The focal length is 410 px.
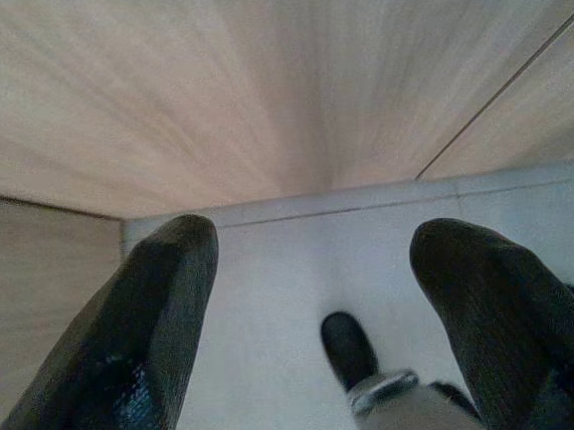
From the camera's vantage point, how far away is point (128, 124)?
265 millimetres

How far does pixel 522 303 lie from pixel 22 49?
20.8cm

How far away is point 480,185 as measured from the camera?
644 mm

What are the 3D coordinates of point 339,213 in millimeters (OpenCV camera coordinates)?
(86, -2, 666)

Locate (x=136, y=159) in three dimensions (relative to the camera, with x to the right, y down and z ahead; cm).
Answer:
(-12.9, -4.8, 34.5)

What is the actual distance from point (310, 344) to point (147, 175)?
397mm

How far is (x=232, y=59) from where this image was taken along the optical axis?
0.200 metres

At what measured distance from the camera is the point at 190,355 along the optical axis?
0.264ft

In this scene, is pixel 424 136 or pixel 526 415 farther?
pixel 424 136

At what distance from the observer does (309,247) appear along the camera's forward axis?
668mm

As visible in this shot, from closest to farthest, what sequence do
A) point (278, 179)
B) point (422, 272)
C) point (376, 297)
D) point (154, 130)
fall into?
point (422, 272), point (154, 130), point (278, 179), point (376, 297)

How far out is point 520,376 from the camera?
63 mm

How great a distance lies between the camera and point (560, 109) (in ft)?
1.114

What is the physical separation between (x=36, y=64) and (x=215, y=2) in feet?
0.314

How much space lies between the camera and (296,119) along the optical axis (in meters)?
0.295

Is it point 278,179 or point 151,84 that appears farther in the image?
point 278,179

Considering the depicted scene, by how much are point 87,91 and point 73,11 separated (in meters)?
0.069

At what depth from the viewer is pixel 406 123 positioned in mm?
338

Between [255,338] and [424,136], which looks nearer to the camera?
[424,136]

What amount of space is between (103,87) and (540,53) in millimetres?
249

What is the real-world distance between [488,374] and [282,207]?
60.5cm

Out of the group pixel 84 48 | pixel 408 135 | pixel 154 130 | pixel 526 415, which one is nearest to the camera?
pixel 526 415

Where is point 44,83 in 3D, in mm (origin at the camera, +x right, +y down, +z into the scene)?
(-124, -67, 205)
